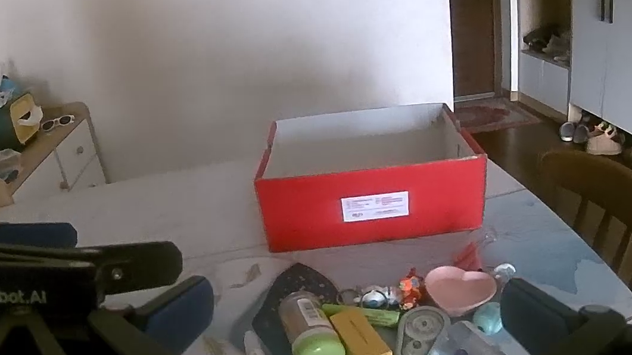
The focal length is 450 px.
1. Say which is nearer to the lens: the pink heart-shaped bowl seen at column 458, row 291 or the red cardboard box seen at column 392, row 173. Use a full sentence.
Checking the pink heart-shaped bowl seen at column 458, row 291 against the red cardboard box seen at column 392, row 173, the one with less depth is the pink heart-shaped bowl.
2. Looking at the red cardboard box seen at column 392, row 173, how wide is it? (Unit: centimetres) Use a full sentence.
The true width of the red cardboard box seen at column 392, row 173 is 26.3 centimetres.
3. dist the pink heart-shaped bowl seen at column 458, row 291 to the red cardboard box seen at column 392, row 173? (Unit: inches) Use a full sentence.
The distance from the pink heart-shaped bowl seen at column 458, row 291 to the red cardboard box seen at column 392, row 173 is 5.8 inches.
